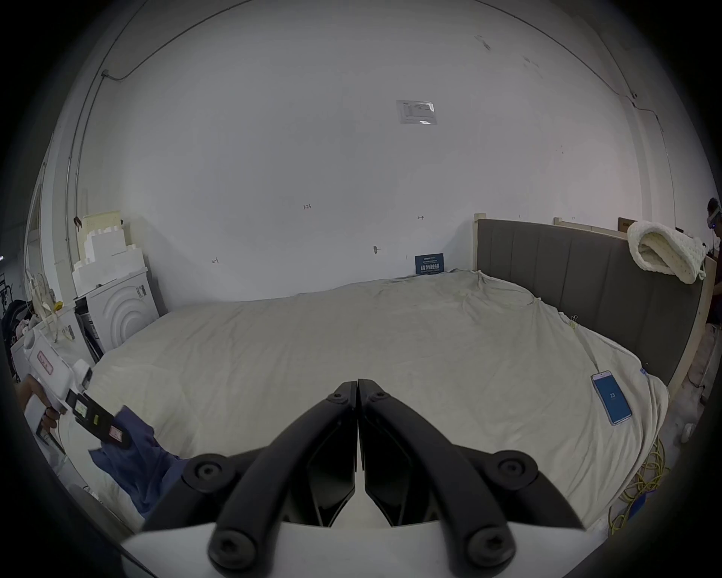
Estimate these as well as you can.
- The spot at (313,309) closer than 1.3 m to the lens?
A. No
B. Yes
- B.
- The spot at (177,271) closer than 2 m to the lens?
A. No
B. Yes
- B.
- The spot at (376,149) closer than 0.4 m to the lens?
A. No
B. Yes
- A.
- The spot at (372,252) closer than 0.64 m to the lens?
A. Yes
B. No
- B.
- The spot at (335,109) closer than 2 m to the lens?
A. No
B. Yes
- B.
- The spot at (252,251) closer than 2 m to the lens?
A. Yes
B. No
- A.
